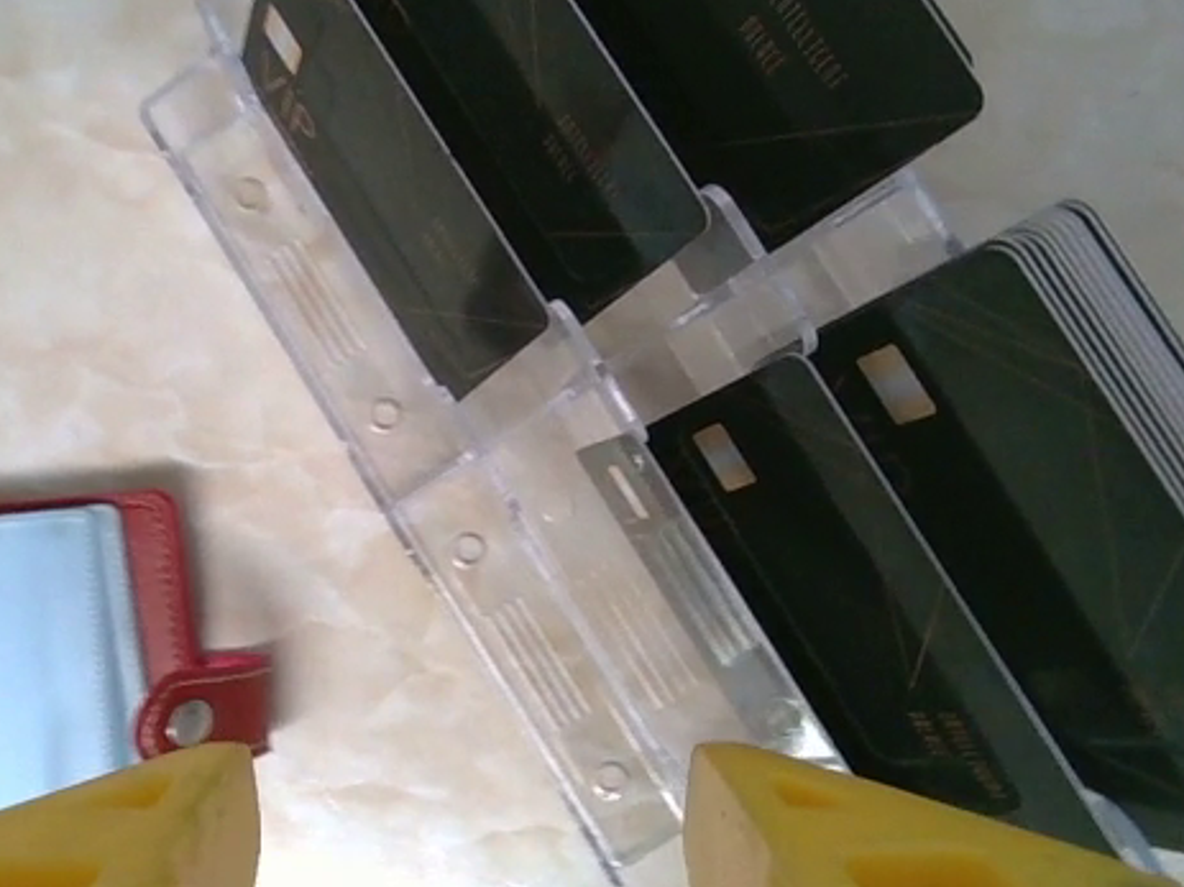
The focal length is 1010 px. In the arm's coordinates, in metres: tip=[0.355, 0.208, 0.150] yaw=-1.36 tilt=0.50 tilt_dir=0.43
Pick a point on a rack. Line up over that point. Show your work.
Rack: pixel (517, 584)
Spot straight below the gripper: (538, 586)
Offset right in the picture: about -0.004 m
Offset up in the picture: about 0.000 m
Picture right, in the arm's axes = (cos(yaw), sin(yaw)) = (cos(-1.36), sin(-1.36)) = (0.209, -0.978)
Picture up, in the arm's axes = (-sin(yaw), cos(yaw)) = (0.978, 0.209)
Move = offset right * picture right + offset up * picture up = -0.004 * (0.209, -0.978) + 0.000 * (0.978, 0.209) = (-0.001, 0.004) m
New position = tip + move = (0.355, 0.208) + (-0.001, 0.004) = (0.354, 0.212) m
Length of the move = sqrt((-0.001)^2 + 0.004^2) = 0.004 m
Already lined up (within 0.02 m)? 0.004 < 0.02, so yes
